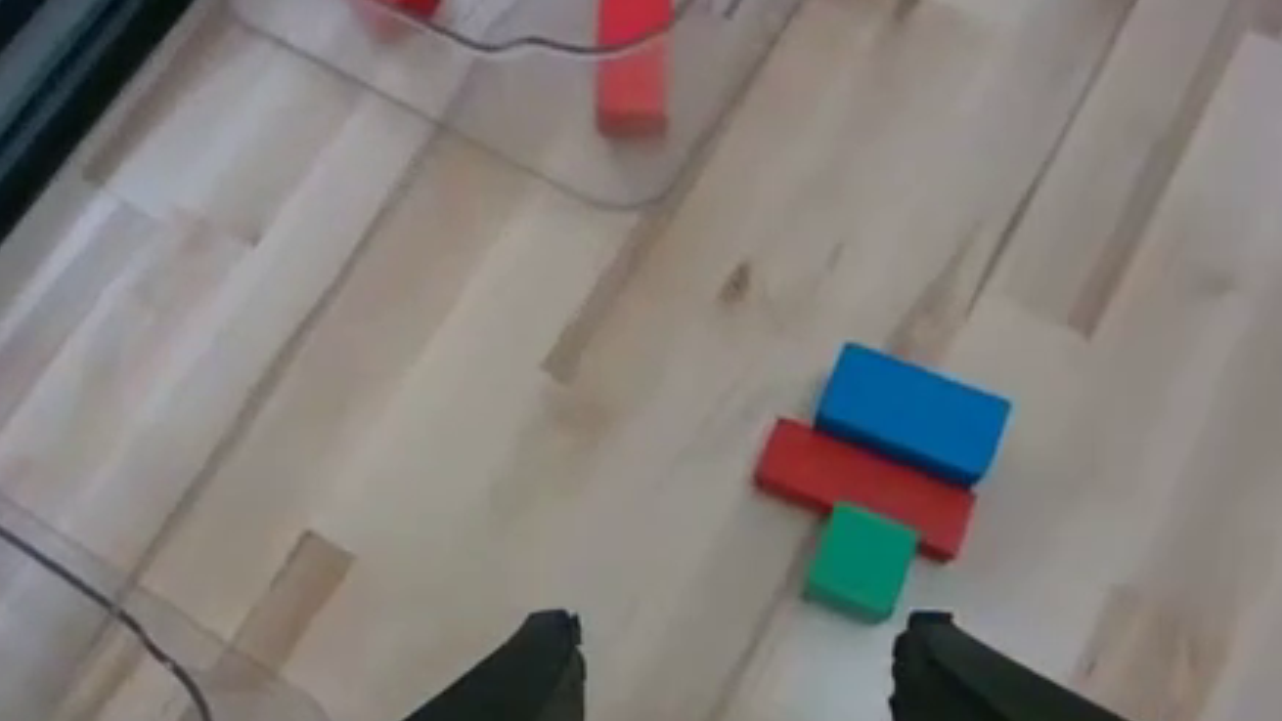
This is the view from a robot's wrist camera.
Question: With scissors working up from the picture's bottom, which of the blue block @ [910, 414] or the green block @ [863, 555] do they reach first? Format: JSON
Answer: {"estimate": "the green block"}

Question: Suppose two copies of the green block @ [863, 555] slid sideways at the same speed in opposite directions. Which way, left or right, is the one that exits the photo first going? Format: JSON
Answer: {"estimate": "right"}

